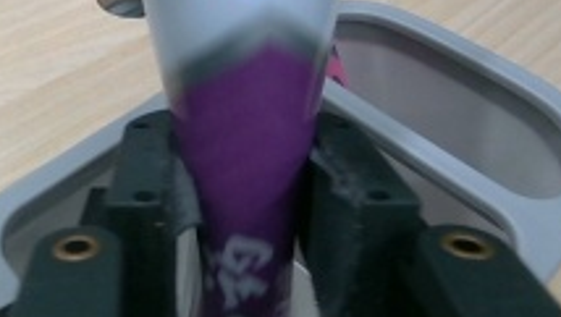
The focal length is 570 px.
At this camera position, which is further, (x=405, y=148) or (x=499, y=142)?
(x=499, y=142)

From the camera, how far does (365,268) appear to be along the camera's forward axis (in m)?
0.074

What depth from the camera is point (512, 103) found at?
136 mm

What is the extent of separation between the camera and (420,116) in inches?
6.10

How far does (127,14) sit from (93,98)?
9.6 centimetres

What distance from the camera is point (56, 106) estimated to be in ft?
0.873

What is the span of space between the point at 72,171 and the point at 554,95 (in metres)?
0.103

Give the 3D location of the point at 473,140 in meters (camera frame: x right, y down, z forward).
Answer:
(0.046, -0.005, 0.147)

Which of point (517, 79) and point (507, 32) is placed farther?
point (507, 32)

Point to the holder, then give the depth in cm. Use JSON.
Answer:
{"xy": [554, 182], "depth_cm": 12.5}

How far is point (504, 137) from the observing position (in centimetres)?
14.0

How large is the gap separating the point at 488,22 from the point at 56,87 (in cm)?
24.1

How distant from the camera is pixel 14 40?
294mm

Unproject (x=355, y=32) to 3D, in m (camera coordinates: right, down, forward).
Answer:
(0.019, -0.033, 0.150)

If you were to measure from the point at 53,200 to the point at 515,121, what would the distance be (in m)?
0.102

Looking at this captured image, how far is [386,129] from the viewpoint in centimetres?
12.2

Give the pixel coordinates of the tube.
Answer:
(252, 64)

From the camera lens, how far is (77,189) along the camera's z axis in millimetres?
102

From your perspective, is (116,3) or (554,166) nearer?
(554,166)
